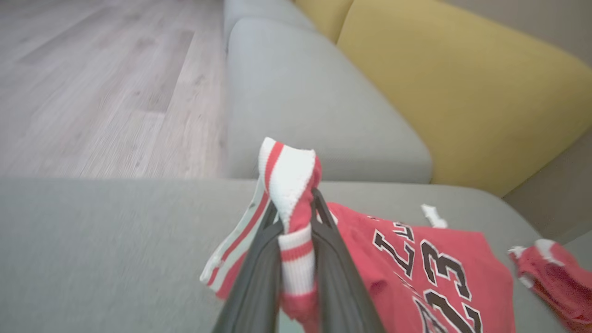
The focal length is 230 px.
Weighing the surface at (110, 73) against the surface at (229, 186) for camera distance, the nearer is the surface at (229, 186).
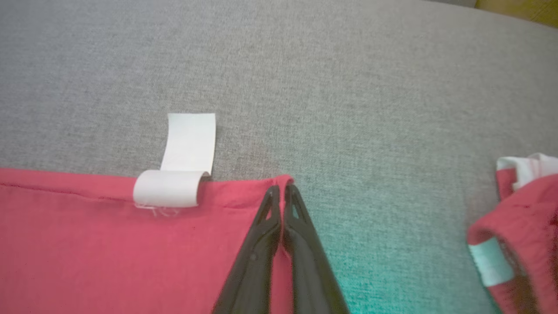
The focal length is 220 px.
Weighing the surface at (442, 246) against the surface at (42, 96) for camera distance, the nearer is the surface at (442, 246).
